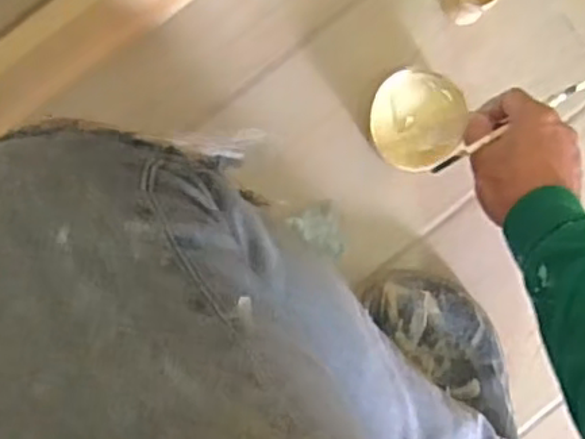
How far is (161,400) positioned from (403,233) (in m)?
0.403

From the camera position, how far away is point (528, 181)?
52.5 cm

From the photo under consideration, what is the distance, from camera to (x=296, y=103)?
693mm

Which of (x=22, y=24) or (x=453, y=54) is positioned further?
(x=453, y=54)

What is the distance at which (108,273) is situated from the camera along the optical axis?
345 millimetres

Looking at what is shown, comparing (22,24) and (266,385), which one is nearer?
(266,385)

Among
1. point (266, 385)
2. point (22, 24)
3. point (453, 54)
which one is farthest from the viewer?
point (453, 54)

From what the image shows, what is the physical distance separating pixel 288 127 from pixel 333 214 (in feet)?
0.279

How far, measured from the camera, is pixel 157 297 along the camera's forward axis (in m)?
0.346

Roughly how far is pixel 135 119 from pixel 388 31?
0.230 m

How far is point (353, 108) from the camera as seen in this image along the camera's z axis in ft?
2.269

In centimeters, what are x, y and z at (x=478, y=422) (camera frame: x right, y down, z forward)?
(13.0, 14.0, 52.7)

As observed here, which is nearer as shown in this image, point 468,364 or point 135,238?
point 135,238

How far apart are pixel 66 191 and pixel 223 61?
35.5cm

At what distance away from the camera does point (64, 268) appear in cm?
34.3

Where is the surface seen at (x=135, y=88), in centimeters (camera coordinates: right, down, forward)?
(-12.7, -10.9, 67.9)

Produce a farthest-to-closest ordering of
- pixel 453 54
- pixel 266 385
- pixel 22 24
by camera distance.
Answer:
pixel 453 54 > pixel 22 24 > pixel 266 385

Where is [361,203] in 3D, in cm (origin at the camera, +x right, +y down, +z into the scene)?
(6.3, -1.4, 69.6)

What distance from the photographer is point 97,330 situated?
0.337m

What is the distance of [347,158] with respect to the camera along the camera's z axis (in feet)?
2.274

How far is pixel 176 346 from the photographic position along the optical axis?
1.112 ft

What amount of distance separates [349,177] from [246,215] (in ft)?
0.972

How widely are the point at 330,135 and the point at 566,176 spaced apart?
0.227 metres
